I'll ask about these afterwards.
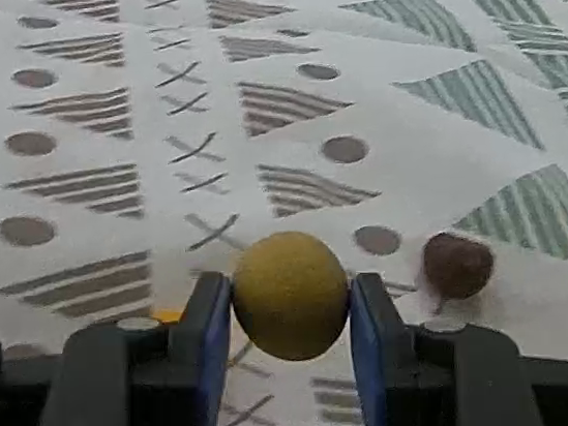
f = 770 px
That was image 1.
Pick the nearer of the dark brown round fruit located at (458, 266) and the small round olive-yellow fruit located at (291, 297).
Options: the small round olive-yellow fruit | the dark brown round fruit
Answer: the small round olive-yellow fruit
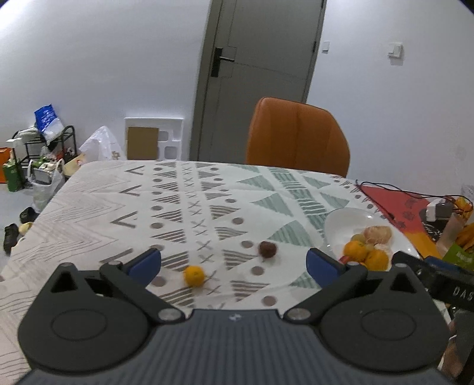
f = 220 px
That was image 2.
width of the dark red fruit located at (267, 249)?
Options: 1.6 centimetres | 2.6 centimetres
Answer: 2.6 centimetres
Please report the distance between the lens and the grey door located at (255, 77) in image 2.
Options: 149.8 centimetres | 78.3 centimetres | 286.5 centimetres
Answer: 149.8 centimetres
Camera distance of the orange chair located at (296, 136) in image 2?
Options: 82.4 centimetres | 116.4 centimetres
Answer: 82.4 centimetres
